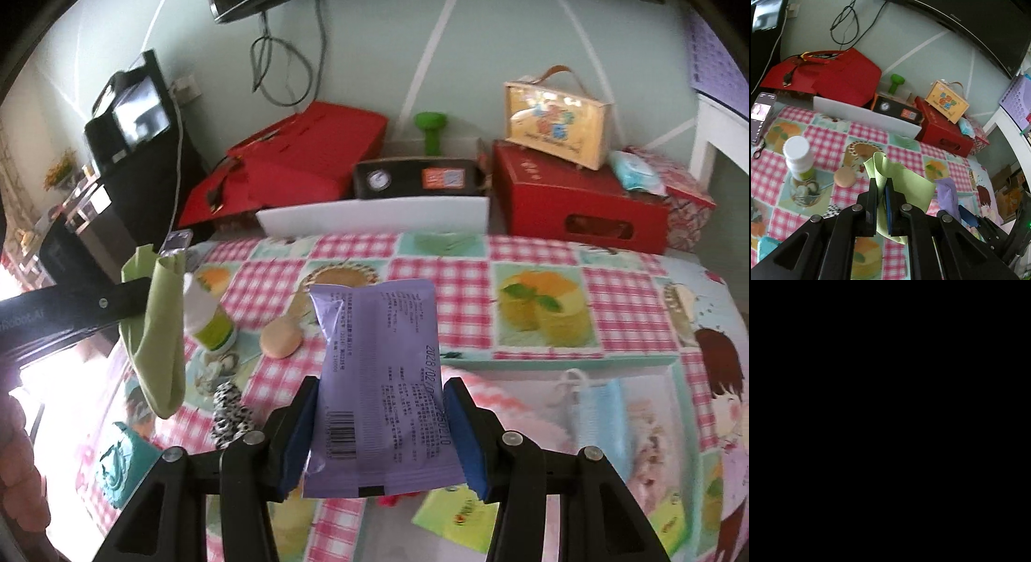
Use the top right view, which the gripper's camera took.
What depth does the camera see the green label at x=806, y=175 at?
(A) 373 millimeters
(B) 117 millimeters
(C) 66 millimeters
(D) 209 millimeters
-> (D)
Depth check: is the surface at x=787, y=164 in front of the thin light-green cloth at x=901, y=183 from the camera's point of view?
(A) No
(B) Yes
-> (A)
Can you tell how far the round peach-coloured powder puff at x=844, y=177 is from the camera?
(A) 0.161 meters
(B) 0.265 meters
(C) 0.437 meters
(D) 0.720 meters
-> (B)
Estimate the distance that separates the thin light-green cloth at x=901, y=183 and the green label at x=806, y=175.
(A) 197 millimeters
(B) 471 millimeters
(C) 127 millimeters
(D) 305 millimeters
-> (A)
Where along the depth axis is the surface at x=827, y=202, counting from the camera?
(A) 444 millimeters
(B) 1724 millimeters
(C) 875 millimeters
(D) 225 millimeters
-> (D)
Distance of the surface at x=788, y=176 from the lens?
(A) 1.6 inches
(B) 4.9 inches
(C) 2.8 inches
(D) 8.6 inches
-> (D)
